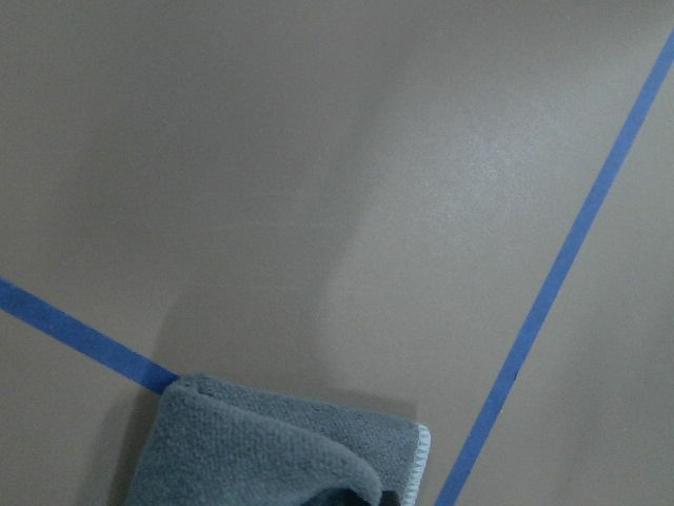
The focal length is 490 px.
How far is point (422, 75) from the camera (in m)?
0.235
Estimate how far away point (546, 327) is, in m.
0.252
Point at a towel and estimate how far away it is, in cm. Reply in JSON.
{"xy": [228, 445], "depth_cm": 18.3}
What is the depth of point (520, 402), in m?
0.248
